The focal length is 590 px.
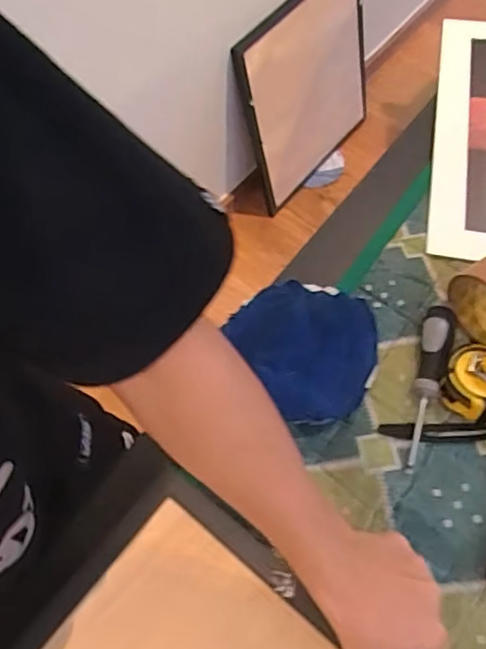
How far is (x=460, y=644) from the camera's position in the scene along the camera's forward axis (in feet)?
1.614

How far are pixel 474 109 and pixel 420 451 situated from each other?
1.472ft

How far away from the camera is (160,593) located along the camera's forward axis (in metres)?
0.502

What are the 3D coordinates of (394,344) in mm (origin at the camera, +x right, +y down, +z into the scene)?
(151, 17, 605)

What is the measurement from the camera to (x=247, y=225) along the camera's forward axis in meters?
1.626

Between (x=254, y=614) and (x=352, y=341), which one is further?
(x=352, y=341)

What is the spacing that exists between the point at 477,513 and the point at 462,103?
498 millimetres

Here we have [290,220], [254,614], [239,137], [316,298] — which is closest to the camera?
[254,614]

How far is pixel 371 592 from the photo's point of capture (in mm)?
426

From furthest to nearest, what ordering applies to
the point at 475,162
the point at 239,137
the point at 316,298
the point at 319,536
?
the point at 239,137, the point at 475,162, the point at 316,298, the point at 319,536

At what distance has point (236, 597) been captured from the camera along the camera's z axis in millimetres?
499

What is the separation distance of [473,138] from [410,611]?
54.0cm

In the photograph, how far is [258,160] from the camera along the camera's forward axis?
151.6cm

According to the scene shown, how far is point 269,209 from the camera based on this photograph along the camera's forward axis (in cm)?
162.4

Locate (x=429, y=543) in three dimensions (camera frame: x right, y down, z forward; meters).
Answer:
(0.156, 0.180, 0.524)

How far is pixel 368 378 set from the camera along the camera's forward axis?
1.914 ft

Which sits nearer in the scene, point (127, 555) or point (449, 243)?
point (127, 555)

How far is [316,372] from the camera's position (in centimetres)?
58.4

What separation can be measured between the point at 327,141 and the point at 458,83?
0.919 meters

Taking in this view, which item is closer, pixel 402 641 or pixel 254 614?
pixel 402 641

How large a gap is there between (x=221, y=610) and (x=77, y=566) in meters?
0.126

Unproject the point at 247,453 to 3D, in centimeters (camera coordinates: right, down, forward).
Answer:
(0.2, 7.4, 35.9)

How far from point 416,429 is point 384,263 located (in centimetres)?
18.0
